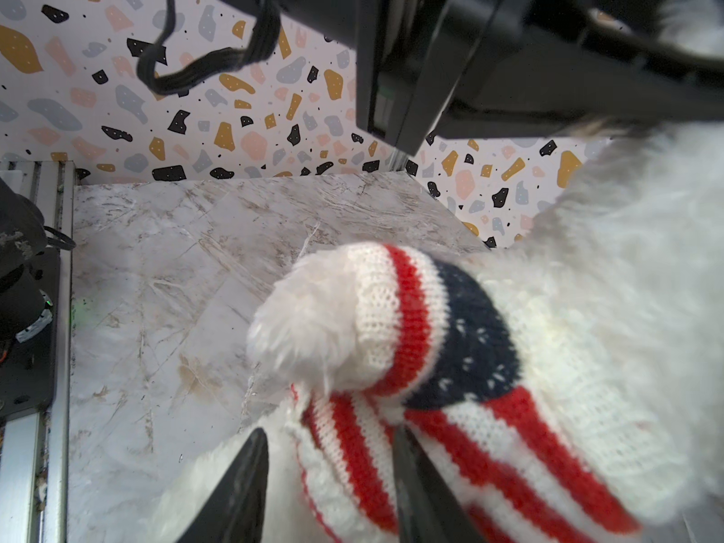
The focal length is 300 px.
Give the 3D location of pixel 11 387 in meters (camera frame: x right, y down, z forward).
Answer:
(-0.309, 0.096, 0.240)

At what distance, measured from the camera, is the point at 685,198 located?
0.278ft

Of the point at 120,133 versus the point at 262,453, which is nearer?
the point at 262,453

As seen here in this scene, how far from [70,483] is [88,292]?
19.3 cm

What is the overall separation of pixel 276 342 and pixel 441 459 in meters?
0.06

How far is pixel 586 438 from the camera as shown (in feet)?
0.28

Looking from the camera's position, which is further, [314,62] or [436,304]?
[314,62]

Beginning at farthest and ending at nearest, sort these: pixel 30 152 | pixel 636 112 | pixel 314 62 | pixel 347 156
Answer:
pixel 347 156 → pixel 314 62 → pixel 30 152 → pixel 636 112

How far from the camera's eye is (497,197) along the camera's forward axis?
0.69 metres

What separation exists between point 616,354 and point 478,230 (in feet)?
2.26

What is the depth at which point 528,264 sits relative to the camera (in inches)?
4.27

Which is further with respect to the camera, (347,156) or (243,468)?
(347,156)

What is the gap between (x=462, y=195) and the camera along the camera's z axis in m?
0.76

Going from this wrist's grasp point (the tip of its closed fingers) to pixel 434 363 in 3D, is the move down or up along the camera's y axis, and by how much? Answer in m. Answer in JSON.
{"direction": "up", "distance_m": 0.027}

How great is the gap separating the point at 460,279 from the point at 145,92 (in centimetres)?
60.2

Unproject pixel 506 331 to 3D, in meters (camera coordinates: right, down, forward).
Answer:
(0.040, 0.016, 0.091)

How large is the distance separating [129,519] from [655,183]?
35.3cm

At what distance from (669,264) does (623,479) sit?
0.05 metres

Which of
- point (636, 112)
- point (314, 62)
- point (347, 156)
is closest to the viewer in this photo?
point (636, 112)

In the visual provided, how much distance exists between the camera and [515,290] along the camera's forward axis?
10.0 cm

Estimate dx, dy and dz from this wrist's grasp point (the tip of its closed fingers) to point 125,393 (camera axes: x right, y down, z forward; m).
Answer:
(-0.219, 0.061, 0.181)

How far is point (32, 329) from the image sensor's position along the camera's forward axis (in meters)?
0.27

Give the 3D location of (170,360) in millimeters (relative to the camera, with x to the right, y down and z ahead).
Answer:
(-206, 89, 310)

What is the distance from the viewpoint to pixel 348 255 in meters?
0.09

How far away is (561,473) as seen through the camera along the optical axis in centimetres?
8.9

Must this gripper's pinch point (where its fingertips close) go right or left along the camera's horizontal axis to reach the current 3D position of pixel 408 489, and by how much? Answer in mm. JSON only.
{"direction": "right", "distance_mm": 22}

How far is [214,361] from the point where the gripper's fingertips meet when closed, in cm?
28.0
